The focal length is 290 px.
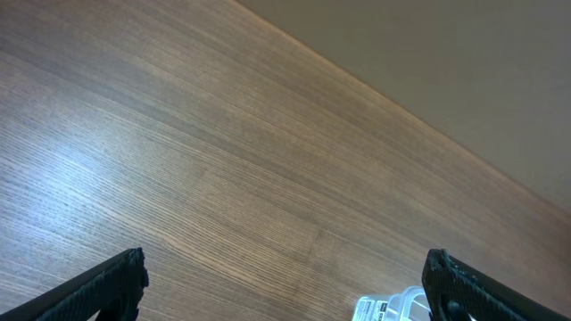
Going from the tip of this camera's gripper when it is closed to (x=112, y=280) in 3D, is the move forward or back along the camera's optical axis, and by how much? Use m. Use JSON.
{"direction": "back", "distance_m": 0.017}

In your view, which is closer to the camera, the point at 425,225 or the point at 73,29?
the point at 73,29

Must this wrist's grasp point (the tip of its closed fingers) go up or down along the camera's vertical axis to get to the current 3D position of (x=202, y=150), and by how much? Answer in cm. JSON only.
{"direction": "up", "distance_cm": 4.7}

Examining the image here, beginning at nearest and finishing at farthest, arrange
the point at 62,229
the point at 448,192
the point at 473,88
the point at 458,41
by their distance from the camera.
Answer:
1. the point at 62,229
2. the point at 458,41
3. the point at 473,88
4. the point at 448,192

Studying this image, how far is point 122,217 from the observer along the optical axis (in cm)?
30.4

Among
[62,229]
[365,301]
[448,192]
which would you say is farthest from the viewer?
[448,192]

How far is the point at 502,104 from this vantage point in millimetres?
450

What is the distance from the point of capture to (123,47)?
374mm

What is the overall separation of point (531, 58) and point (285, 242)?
1.327 feet

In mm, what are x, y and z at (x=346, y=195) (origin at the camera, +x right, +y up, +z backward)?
(87, -50, -416)

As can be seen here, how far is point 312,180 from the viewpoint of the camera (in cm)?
40.5

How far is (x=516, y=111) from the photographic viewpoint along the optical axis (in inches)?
17.73

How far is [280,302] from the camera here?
0.33m

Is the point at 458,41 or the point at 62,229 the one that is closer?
the point at 62,229

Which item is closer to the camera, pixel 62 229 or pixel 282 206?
pixel 62 229

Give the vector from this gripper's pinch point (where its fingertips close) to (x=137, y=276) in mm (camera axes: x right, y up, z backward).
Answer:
(-46, -3, 4)

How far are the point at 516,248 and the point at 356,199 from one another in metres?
0.33

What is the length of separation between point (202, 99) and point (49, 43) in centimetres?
18.6

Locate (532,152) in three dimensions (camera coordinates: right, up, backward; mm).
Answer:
(434, 15, -505)

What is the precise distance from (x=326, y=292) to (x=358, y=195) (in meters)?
0.14

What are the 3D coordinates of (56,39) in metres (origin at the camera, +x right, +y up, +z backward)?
(-0.278, 0.147, -0.347)

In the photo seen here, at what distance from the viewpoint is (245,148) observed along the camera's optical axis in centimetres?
38.5

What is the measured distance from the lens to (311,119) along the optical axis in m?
0.44

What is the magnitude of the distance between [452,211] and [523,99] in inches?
7.89

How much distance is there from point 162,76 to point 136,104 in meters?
0.06

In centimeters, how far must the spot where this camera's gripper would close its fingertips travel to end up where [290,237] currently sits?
27.5

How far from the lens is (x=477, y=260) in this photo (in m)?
0.46
